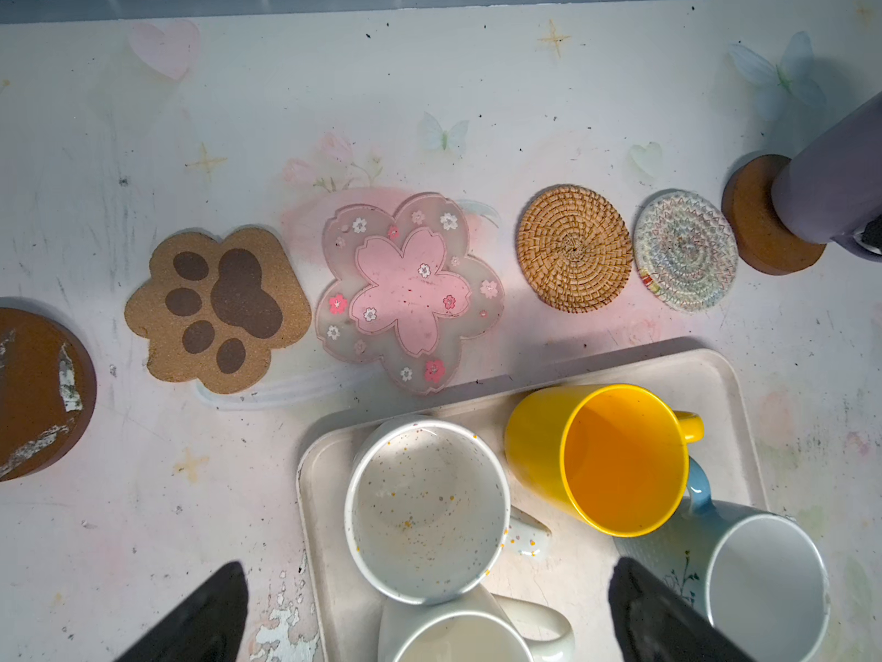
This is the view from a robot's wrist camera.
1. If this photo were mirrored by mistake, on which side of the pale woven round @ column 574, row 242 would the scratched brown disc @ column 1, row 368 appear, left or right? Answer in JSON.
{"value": "right"}
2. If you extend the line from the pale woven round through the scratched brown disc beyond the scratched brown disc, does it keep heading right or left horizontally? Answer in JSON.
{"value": "left"}
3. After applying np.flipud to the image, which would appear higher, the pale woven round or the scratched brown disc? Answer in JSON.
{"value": "the scratched brown disc"}
